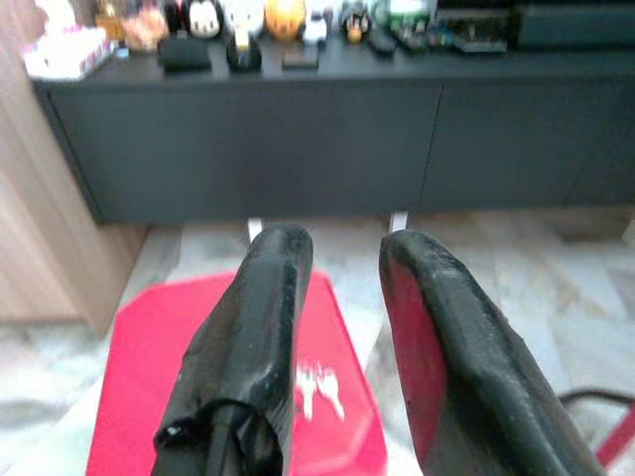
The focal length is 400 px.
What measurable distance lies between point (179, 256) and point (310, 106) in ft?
2.056

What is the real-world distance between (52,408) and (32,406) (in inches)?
1.71

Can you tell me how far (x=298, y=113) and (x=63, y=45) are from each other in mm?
446

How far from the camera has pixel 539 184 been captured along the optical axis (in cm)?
94.9

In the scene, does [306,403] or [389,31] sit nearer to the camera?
[306,403]

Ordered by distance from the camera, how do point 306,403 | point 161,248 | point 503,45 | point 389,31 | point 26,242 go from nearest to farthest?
point 306,403 < point 26,242 < point 503,45 < point 389,31 < point 161,248

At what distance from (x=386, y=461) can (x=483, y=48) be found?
856 mm

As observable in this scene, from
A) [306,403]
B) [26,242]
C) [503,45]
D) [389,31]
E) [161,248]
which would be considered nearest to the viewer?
[306,403]

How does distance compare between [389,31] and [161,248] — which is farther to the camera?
[161,248]

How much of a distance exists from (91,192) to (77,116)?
181mm

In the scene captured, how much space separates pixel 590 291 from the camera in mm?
1075

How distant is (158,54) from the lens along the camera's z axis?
2.901 feet

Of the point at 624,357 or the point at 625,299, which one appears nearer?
the point at 624,357

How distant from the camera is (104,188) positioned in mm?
899

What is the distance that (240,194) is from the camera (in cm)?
93.0

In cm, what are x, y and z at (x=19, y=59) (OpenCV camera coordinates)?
(-54.0, -32.0, 73.5)

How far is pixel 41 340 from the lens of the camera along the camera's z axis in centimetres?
96.3

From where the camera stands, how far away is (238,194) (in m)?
0.929

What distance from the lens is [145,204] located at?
93.2 cm

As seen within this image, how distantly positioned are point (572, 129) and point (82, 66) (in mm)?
1015

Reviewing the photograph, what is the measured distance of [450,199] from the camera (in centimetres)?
96.5

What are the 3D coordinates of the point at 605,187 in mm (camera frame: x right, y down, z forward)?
(705, -112, 964)

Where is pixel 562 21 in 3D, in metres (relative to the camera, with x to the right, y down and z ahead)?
(0.544, -0.468, 0.876)
